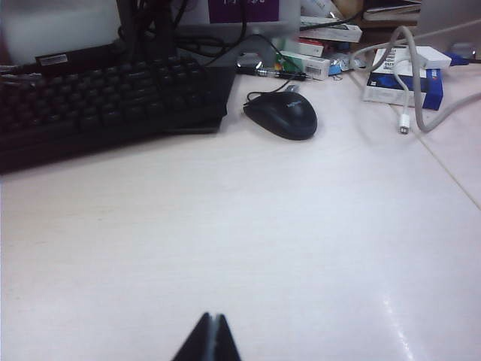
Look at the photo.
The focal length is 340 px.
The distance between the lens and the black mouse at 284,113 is 40 cm.
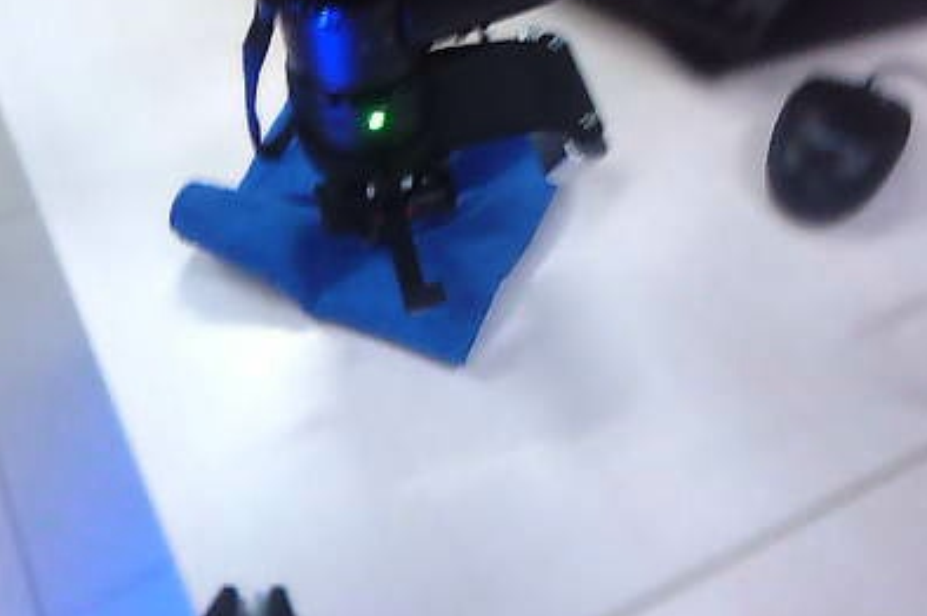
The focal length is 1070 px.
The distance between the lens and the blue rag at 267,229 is 52 cm.
